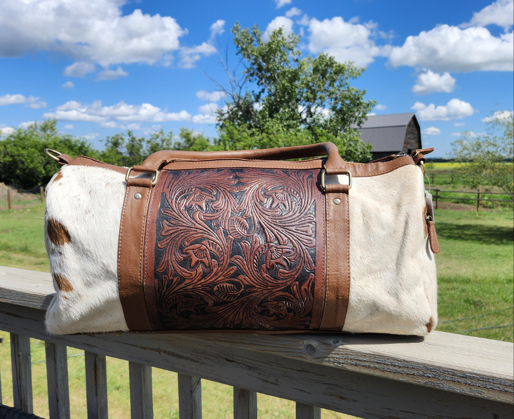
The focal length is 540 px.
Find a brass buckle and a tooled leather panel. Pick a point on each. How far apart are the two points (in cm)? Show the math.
Brass buckle: at (152, 180), depth: about 65.6 cm
Tooled leather panel: at (236, 249), depth: about 61.0 cm
Gap across the image: about 13.2 cm
Depth gap = 65.6 - 61.0 = 4.6 cm
Straight-line distance = sqrt(gap across the image^2 + depth gap^2) = sqrt(13.2^2 + 4.6^2) = 14.0 cm
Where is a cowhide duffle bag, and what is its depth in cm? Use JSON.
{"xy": [241, 242], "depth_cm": 61.2}
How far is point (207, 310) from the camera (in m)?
0.63
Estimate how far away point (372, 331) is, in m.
0.64
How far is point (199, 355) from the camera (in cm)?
74.5
